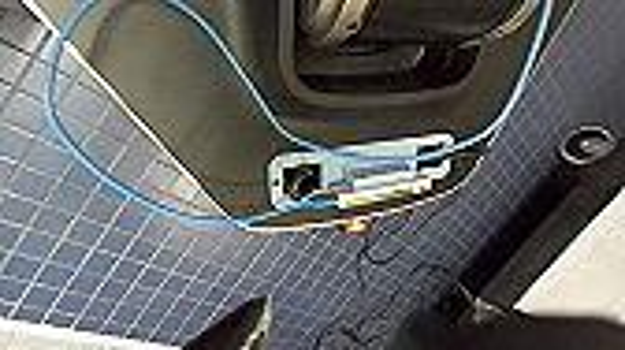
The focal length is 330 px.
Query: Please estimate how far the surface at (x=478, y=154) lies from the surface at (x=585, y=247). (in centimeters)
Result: Looks like 77.7 cm.
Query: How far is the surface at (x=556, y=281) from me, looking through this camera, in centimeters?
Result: Roughly 91.5 cm.
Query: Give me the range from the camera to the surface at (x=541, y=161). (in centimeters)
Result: The camera is 109.9 cm from the surface at (x=541, y=161).
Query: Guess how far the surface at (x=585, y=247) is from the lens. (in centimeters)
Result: Somewhere near 90.2 cm.
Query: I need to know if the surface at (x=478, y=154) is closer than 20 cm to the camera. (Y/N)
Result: N
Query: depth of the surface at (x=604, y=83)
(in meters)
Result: That's 1.053 m.
